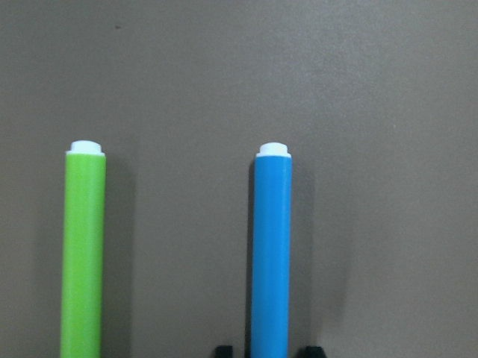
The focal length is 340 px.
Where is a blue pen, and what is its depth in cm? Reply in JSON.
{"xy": [272, 173], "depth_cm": 14.4}
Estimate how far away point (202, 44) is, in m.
0.160
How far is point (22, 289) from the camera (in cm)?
15.0
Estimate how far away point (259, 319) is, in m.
0.143
